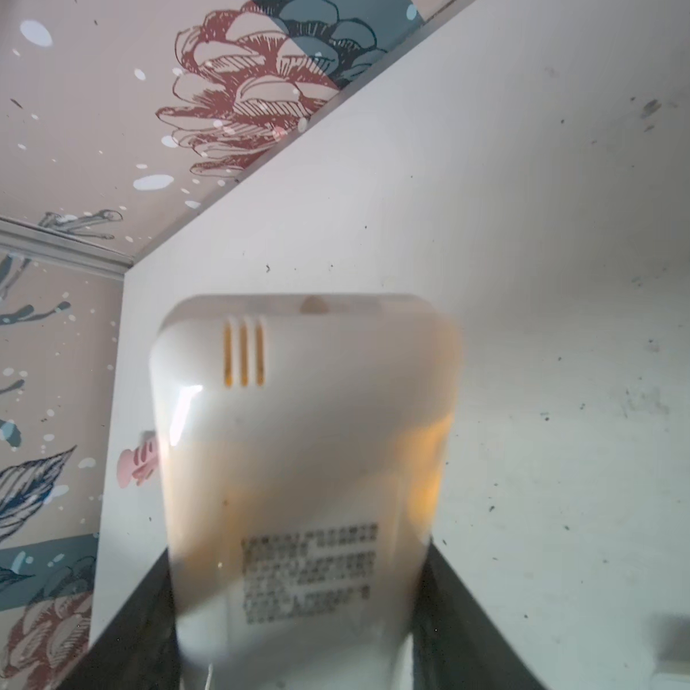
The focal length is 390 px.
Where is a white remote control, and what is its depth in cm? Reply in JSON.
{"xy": [307, 430], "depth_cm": 6.2}
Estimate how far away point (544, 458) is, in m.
0.185
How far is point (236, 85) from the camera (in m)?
0.369
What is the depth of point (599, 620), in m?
0.163
